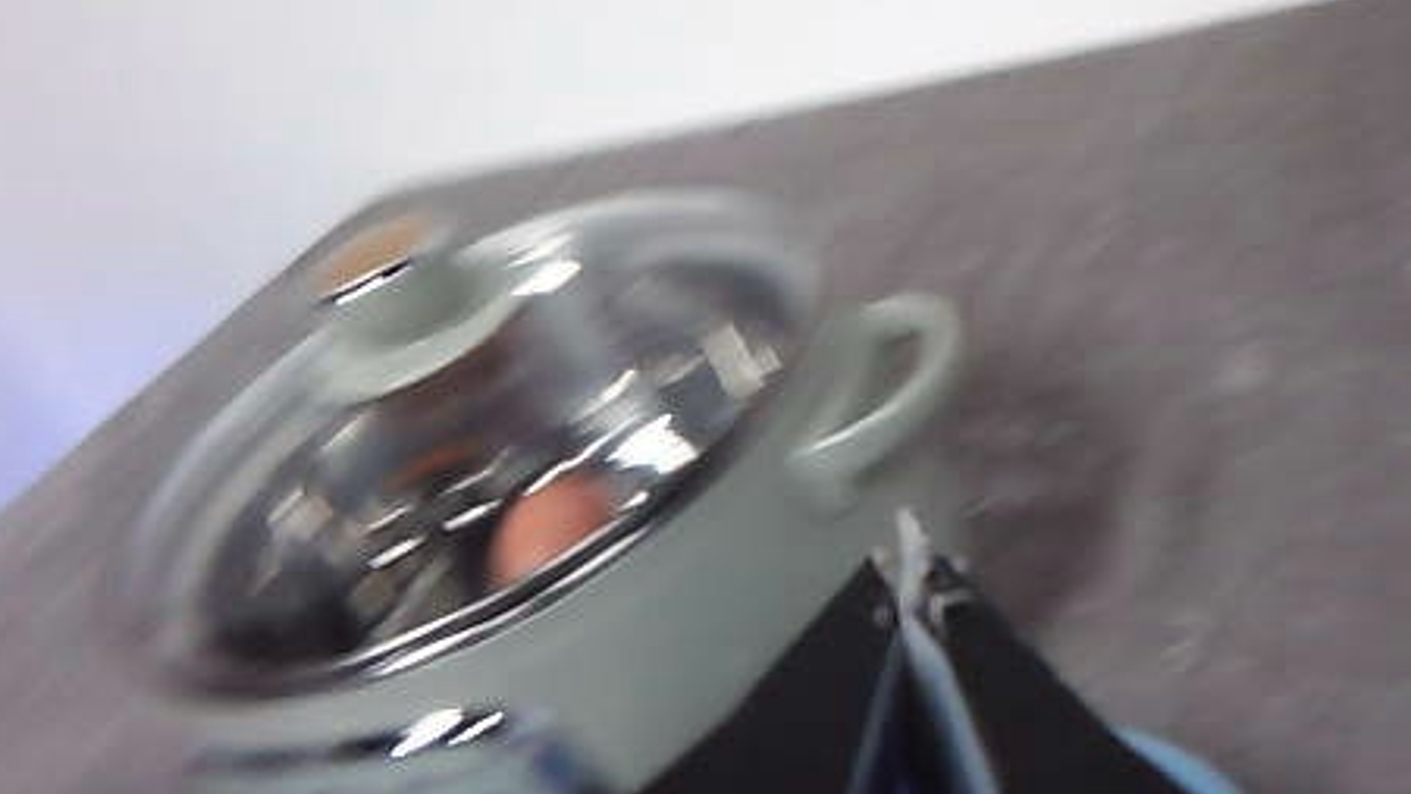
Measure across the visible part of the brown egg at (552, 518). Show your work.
Physical span ≈ 4.2 cm
Edge pixels: (491, 559), (601, 486)
Span in pixels = √((601 - 491)² + (559 - 486)²) = 132 px
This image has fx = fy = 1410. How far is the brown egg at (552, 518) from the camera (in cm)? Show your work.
Distance = focal length · physical span / span in pixels = 1410 · 4.2 / 132 = 44.9 cm
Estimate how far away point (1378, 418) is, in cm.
49.1
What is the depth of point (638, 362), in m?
0.53
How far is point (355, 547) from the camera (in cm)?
50.3
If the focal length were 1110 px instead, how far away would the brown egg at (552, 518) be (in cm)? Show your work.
Distance = focal length · physical span / span in pixels = 1110 · 4.2 / 132 = 35.3 cm
